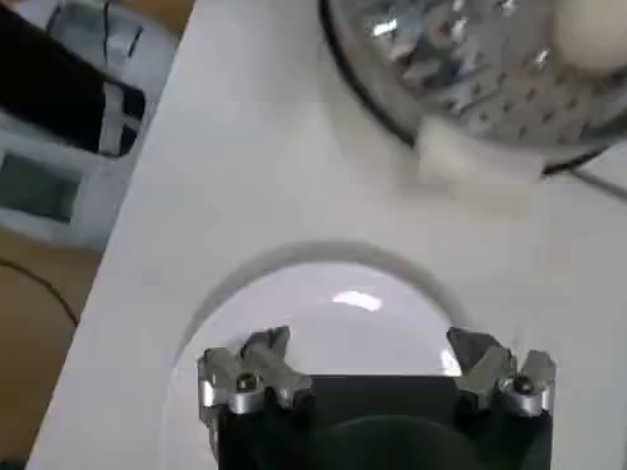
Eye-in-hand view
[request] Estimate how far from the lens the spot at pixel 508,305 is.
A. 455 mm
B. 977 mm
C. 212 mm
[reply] A. 455 mm
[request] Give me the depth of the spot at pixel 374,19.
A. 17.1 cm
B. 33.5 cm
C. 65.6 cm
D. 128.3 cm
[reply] B. 33.5 cm
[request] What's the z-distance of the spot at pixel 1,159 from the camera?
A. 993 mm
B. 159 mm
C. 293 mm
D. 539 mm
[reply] A. 993 mm
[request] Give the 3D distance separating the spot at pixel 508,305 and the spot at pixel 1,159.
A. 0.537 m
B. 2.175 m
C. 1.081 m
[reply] C. 1.081 m
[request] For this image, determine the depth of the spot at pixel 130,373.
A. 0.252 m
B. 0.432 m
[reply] B. 0.432 m
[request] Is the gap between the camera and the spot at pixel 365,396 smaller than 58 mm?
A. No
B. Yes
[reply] A. No
